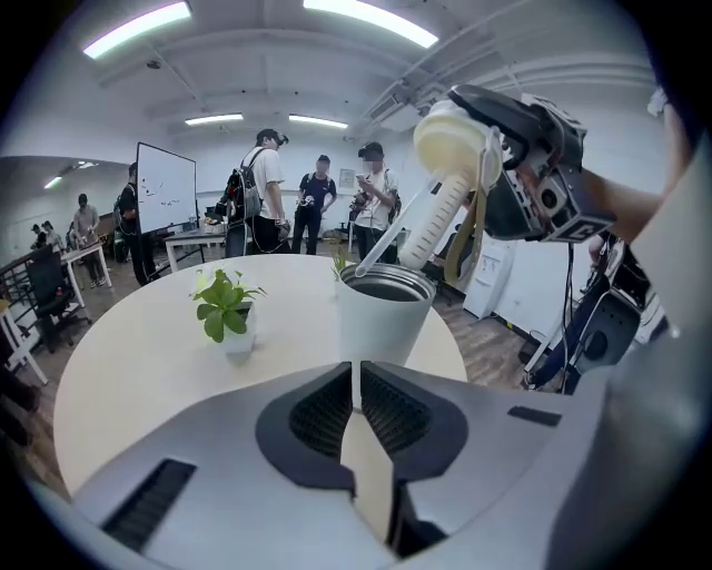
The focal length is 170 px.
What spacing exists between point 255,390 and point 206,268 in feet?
0.758

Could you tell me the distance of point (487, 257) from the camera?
1.697 meters

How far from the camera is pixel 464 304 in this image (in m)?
1.994

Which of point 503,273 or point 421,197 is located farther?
point 503,273

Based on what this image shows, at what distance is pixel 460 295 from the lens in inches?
92.17

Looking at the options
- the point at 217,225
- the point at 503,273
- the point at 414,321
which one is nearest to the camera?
the point at 414,321

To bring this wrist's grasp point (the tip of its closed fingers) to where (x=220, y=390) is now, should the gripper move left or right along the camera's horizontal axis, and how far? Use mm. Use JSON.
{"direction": "left", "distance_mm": 195}

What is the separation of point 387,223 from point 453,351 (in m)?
1.508

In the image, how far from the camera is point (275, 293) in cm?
43.6

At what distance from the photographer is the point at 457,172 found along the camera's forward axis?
122 millimetres

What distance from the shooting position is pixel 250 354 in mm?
240

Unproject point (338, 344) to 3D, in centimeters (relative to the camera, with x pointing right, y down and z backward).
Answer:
(-3.0, 11.1, -28.9)

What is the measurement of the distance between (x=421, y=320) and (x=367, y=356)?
0.055m

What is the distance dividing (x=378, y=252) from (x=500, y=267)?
2.157 metres

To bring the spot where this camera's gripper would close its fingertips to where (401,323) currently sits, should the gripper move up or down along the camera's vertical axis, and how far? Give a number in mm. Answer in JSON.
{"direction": "up", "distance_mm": 24}

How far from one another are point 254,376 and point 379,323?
21.6cm

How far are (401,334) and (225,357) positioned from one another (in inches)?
11.10

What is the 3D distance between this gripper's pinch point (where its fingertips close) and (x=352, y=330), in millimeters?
29

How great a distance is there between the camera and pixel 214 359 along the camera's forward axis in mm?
215

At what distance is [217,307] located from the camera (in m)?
0.181

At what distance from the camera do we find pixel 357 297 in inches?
4.68

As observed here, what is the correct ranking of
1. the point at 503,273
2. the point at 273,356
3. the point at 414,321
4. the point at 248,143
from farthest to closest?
1. the point at 248,143
2. the point at 503,273
3. the point at 273,356
4. the point at 414,321

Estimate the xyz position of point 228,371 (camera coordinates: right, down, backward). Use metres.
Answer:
(-0.193, 0.136, -0.203)

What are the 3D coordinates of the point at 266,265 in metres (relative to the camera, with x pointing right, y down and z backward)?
(-0.362, -0.069, -0.637)

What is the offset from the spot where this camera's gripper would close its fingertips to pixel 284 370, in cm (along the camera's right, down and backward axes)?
(-11.5, 7.9, -11.5)

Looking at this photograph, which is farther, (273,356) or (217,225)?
(217,225)
